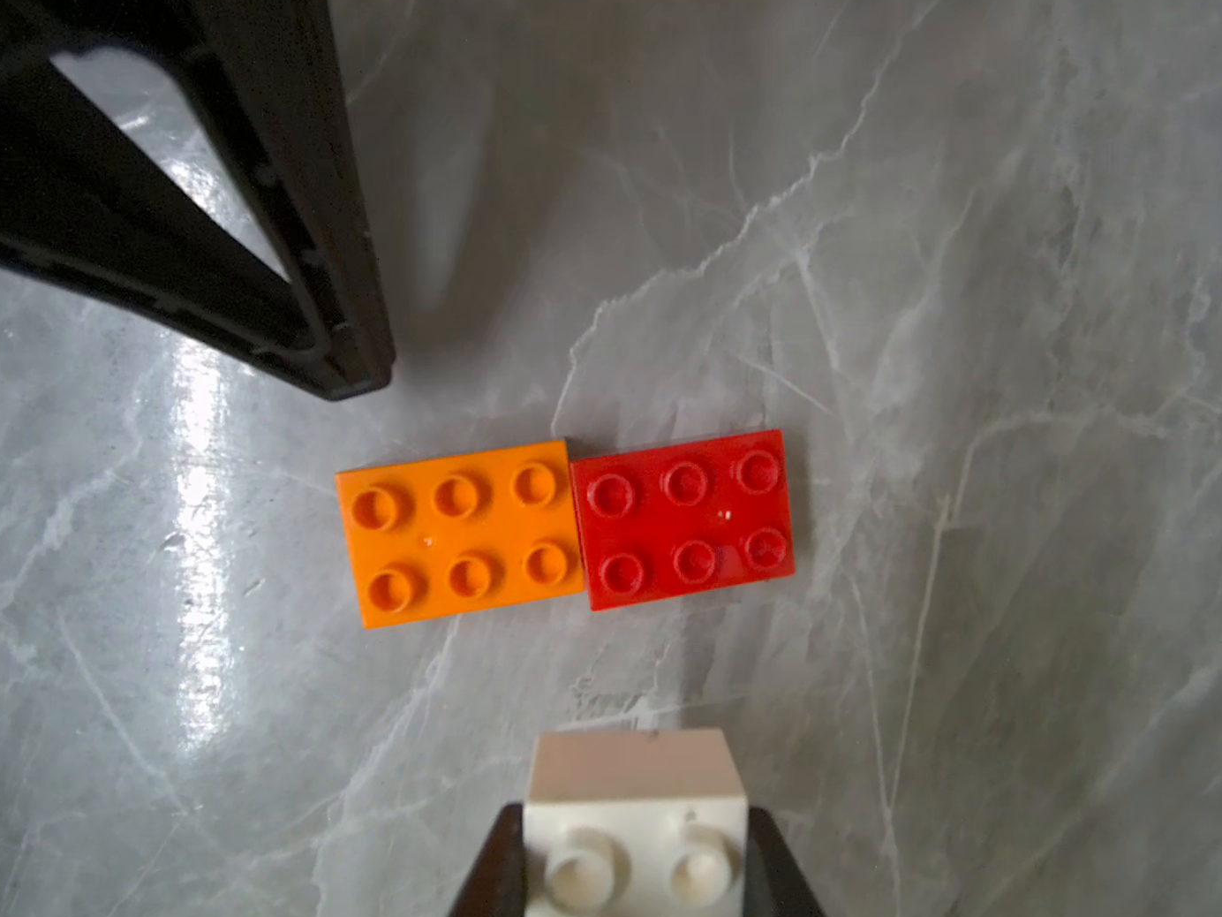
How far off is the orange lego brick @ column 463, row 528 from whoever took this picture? 0.126m
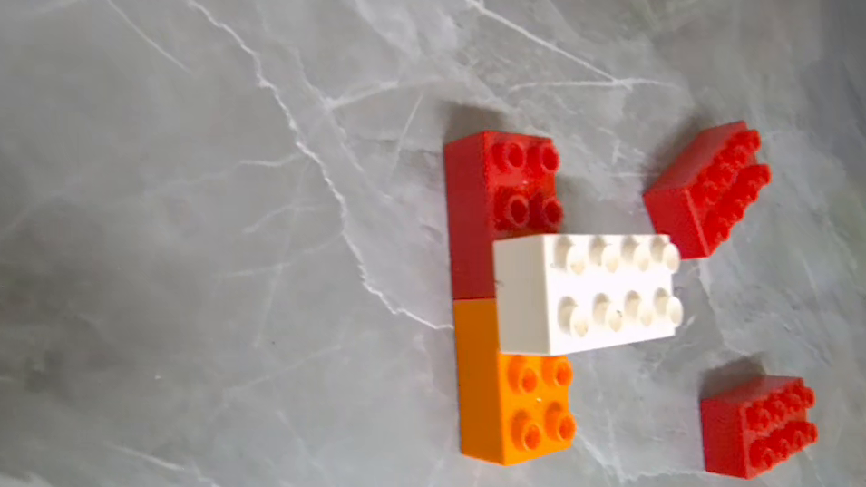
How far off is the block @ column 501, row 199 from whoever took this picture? 0.186m
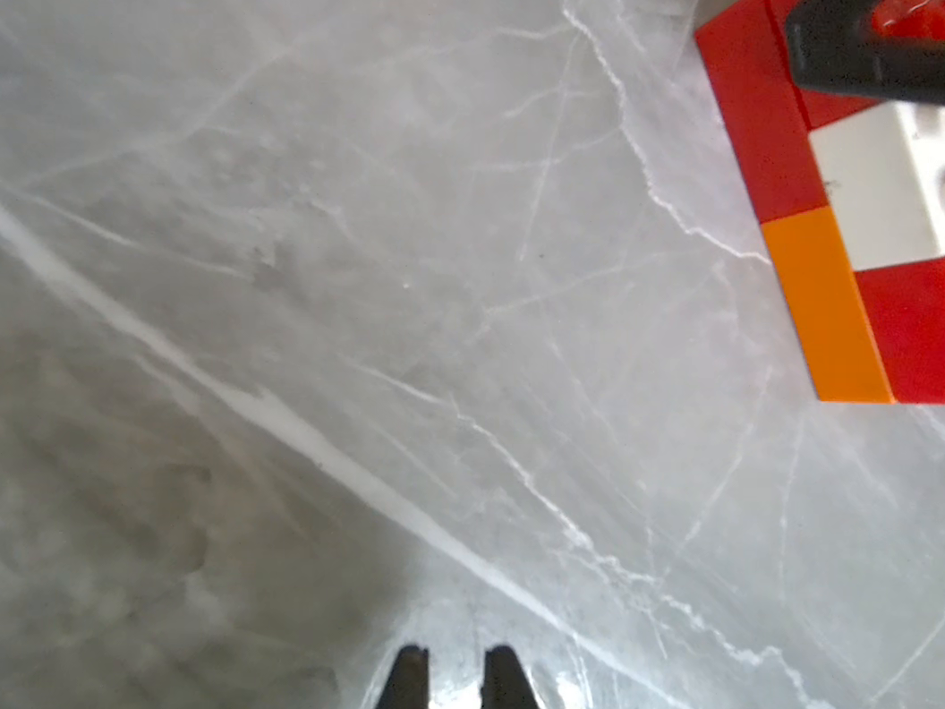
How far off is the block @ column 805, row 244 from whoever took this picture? 0.147m
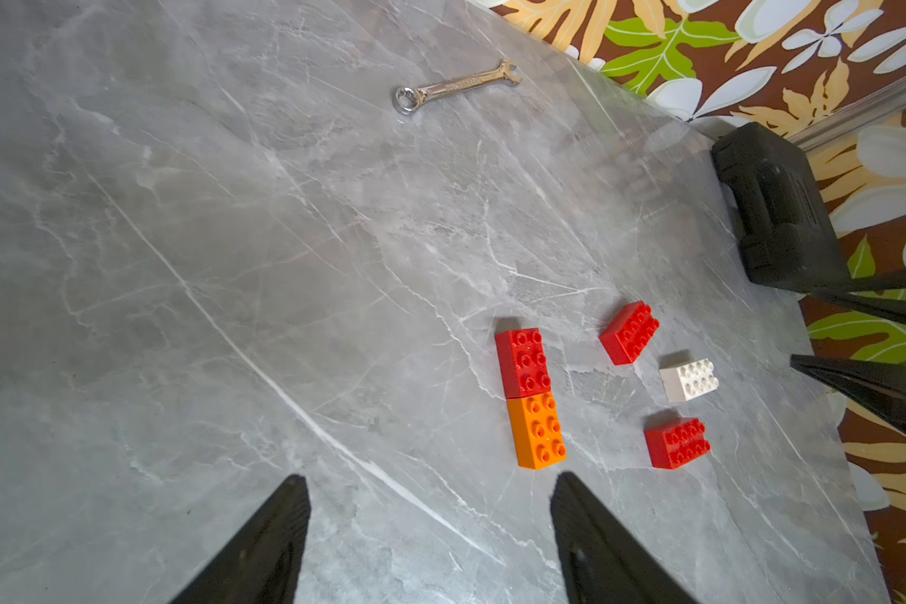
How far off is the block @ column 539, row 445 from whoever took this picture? 0.266m
